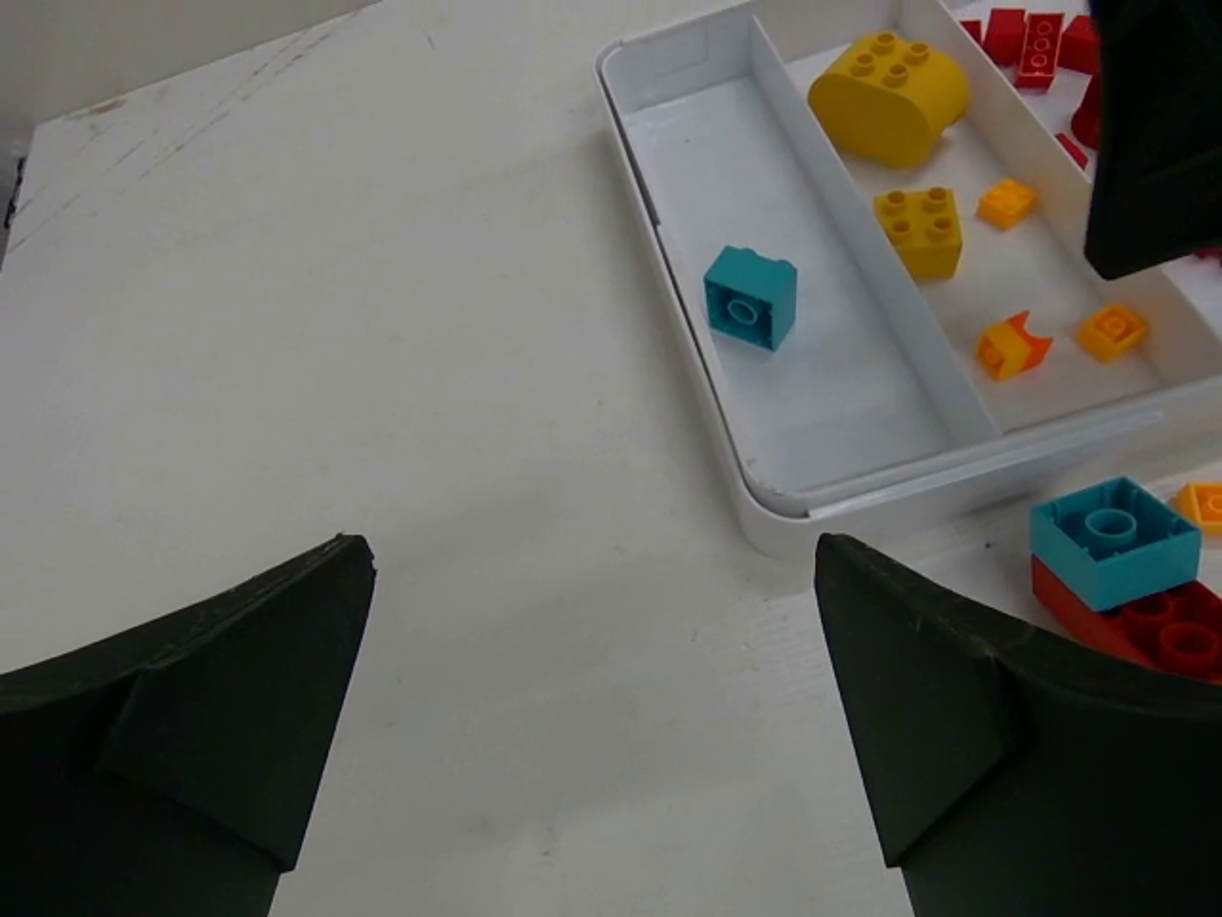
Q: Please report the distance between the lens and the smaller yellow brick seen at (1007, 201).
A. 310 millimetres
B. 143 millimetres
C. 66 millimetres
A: A. 310 millimetres
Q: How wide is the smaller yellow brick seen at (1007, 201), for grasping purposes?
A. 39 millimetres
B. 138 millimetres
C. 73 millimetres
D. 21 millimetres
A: D. 21 millimetres
